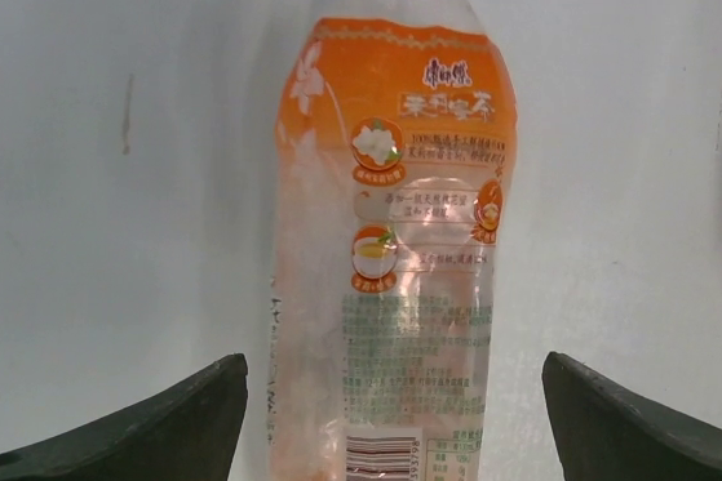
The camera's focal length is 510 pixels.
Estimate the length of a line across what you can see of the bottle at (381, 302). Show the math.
Physical size ≈ 5.9 cm
Opposite edges: (274, 300), (490, 306)
Size in pixels = √((490 - 274)² + (306 - 300)²) = 216 px
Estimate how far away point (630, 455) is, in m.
0.095
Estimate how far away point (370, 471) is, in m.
0.138
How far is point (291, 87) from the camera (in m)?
0.123
